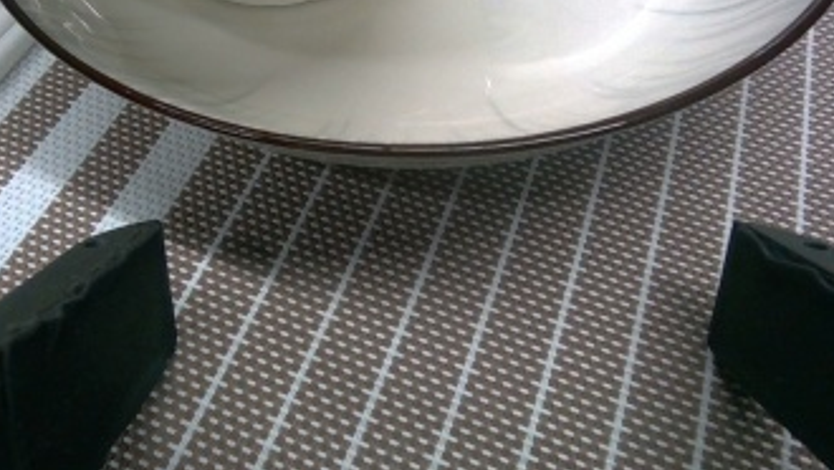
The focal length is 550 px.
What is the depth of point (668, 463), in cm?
8.5
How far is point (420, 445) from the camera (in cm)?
8.7
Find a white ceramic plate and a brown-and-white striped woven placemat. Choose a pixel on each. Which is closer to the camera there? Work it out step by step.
White ceramic plate: pixel (564, 18), depth ≈ 11.9 cm
Brown-and-white striped woven placemat: pixel (441, 360), depth ≈ 9.3 cm
Depths: 9.3 < 11.9
Answer: brown-and-white striped woven placemat
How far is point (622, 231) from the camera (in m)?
0.104
